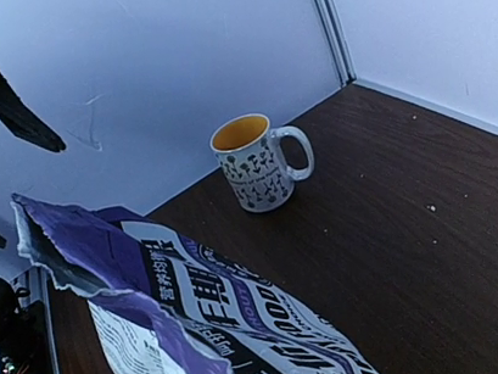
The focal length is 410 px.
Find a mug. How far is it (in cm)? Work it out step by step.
Position in the image: (257, 167)
Endpoints: (245, 114), (288, 200)
Apparent size = sqrt((288 - 245)^2 + (200 - 114)^2) = 96 px
Actual size: about 13.9 cm
Distance = focal length * actual size / apparent size = 410 * 13.9 / 96 = 59.4 cm
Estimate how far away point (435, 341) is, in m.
0.347
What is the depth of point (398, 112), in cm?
66.7
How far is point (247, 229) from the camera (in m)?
0.588
